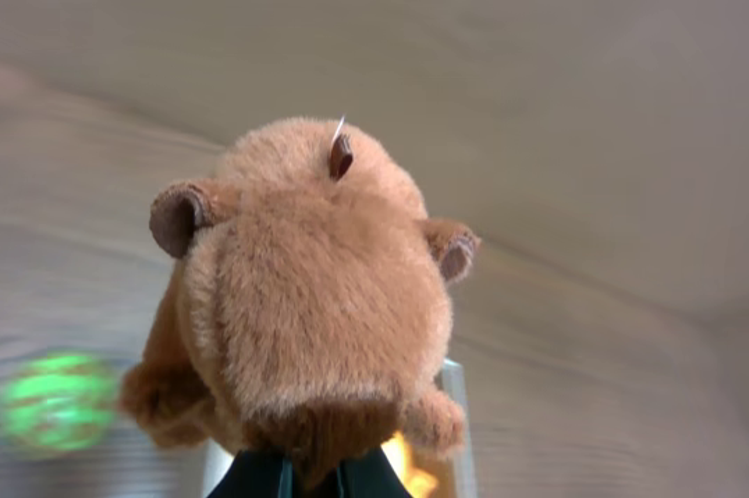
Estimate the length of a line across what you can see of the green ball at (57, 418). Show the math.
Real size ≈ 6.0 cm
Edges: (57, 354), (57, 454)
Size in pixels = 454 - 354 = 100 px
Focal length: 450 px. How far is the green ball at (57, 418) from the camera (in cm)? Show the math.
Depth = focal length * real size / size in pixels = 450 * 6.0 / 100 = 27.0 cm
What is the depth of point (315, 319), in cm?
7.1
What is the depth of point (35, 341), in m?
0.332
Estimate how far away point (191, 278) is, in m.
0.075
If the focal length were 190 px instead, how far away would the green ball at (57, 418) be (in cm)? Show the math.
Depth = focal length * real size / size in pixels = 190 * 6.0 / 100 = 11.4 cm
